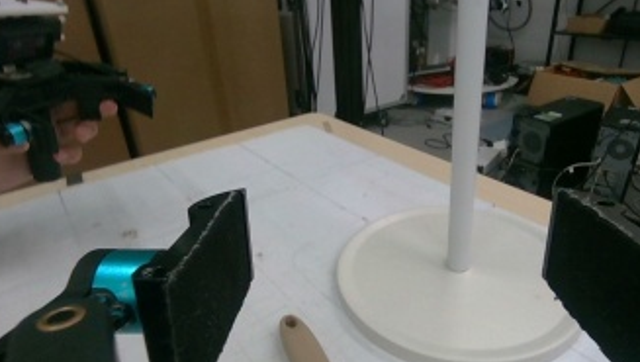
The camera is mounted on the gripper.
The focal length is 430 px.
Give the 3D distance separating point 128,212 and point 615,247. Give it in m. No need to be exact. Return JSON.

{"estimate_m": 0.53}

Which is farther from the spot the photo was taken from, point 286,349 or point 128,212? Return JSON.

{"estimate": "point 128,212"}

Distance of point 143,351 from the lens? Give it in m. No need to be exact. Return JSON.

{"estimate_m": 0.32}

